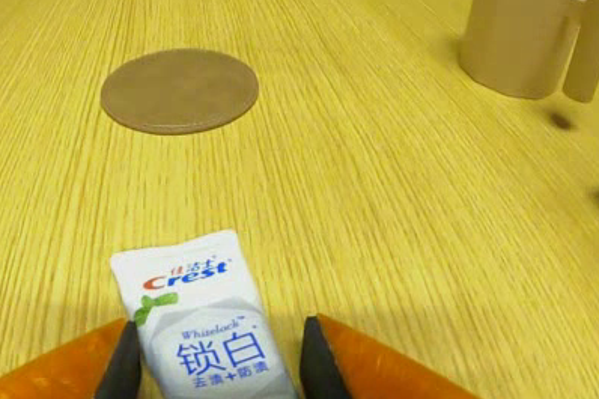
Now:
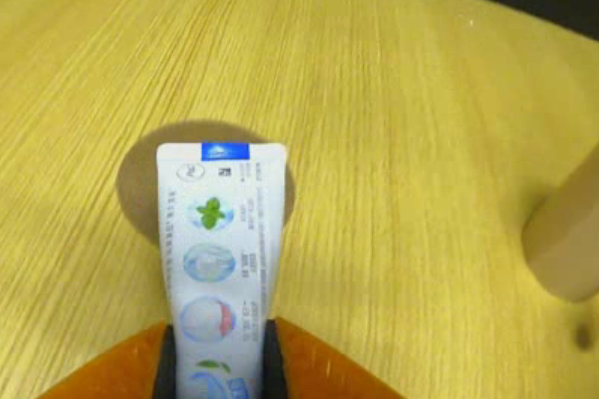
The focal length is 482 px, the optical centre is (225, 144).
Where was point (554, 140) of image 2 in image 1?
[459, 10]
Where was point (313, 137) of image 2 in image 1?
[250, 40]
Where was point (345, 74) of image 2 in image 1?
[259, 2]
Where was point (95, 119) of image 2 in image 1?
[63, 69]
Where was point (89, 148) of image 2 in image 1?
[65, 85]
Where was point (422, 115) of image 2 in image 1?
[335, 13]
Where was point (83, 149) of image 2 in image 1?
[60, 88]
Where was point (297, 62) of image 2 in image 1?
[216, 4]
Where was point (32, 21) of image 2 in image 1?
out of view
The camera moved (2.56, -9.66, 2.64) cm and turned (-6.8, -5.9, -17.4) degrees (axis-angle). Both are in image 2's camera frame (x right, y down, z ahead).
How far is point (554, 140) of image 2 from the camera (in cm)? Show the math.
In image 1: (459, 10)
Lens distortion: too large to triangulate
Estimated depth ≈ 30.4 cm
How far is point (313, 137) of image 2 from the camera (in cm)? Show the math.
In image 1: (250, 40)
Lens distortion: too large to triangulate
Estimated depth ≈ 27.3 cm
